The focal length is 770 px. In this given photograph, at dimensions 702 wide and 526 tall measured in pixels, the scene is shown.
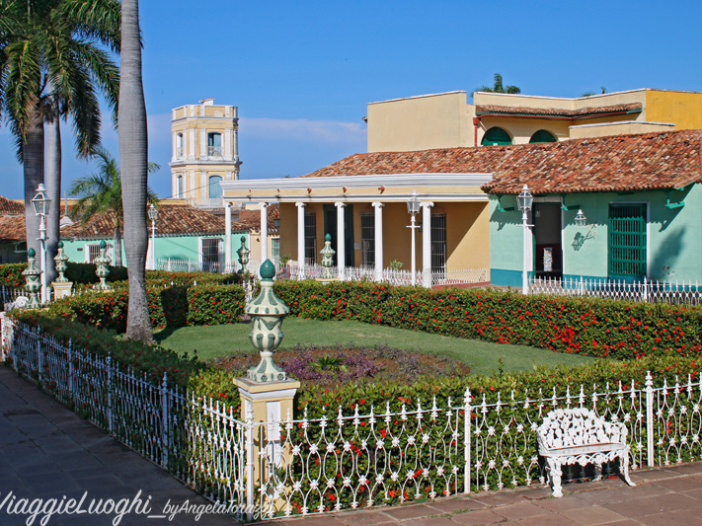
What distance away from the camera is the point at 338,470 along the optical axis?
6.46 m

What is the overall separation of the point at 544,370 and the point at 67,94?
14668 mm

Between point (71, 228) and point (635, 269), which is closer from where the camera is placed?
point (635, 269)

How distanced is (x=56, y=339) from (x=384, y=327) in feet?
27.2

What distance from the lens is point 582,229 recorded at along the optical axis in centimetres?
2116

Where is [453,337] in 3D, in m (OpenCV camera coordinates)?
(2.13, 1.54, 15.91)

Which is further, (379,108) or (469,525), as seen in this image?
(379,108)

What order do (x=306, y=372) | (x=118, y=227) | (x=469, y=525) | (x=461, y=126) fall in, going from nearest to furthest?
1. (x=469, y=525)
2. (x=306, y=372)
3. (x=461, y=126)
4. (x=118, y=227)

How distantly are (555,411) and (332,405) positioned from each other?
2.04 meters

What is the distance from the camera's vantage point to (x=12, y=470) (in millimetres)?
7585

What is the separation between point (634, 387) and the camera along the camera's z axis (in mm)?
7564

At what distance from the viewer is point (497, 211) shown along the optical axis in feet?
77.4

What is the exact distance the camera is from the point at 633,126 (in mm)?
25076

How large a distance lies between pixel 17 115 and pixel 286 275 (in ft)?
37.6

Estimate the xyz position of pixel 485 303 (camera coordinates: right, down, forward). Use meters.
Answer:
(2.68, 0.81, 15.31)

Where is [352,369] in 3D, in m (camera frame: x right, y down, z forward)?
(0.03, 1.60, 11.53)

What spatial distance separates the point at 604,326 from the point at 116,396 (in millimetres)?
8493

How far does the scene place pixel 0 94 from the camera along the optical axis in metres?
20.2

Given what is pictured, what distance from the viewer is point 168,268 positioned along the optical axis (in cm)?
3313

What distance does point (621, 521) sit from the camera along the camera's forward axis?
6.02 meters

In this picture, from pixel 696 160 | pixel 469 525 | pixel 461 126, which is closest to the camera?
pixel 469 525

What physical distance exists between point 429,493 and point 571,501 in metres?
1.20

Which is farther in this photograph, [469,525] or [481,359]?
[481,359]
